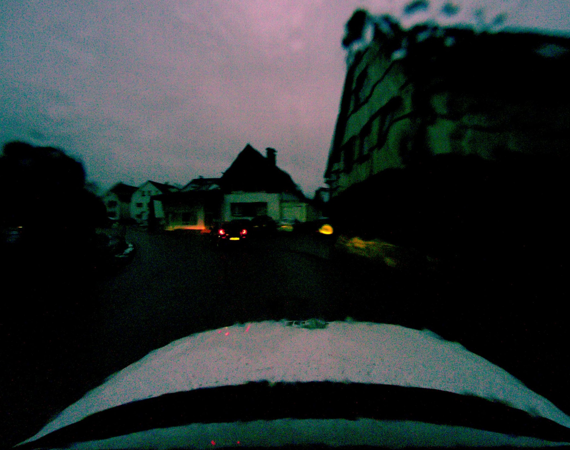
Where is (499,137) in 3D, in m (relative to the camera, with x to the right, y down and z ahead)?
(5.41, -2.16, 6.30)

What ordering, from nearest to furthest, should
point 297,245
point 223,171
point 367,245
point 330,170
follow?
point 367,245, point 297,245, point 330,170, point 223,171

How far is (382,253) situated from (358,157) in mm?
4221

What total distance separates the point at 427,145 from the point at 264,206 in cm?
2418

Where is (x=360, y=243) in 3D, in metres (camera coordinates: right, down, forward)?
(2.92, 0.69, 10.01)

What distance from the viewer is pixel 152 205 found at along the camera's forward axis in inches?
1535

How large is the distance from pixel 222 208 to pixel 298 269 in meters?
24.1

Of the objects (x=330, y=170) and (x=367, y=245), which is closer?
(x=367, y=245)

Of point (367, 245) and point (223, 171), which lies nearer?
point (367, 245)

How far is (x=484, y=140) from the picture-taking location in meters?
6.29

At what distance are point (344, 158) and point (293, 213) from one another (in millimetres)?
16666

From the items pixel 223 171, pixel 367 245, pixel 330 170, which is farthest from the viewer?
pixel 223 171

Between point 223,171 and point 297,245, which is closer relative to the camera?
point 297,245

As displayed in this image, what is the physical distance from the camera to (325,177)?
27.3 metres

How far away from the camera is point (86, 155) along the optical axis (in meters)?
9.43

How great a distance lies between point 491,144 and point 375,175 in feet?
10.7

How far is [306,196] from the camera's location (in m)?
28.5

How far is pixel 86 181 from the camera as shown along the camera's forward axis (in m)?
9.39

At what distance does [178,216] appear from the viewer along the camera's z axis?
115 feet

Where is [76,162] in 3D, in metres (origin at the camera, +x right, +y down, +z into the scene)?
(-7.24, -2.18, 9.81)

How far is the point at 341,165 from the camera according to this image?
1280 centimetres

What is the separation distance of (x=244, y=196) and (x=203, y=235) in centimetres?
728

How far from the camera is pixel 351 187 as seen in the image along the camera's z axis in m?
11.4
